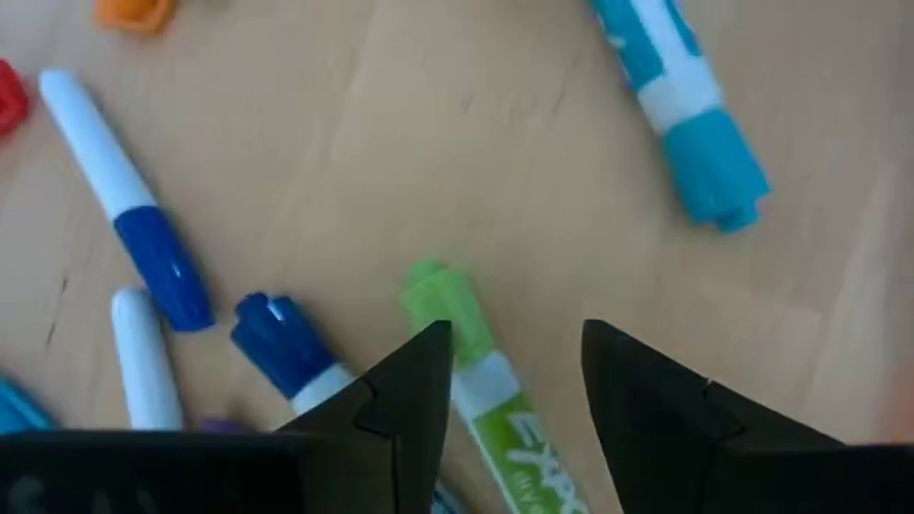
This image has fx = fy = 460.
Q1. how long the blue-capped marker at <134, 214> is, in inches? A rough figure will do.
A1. 3in

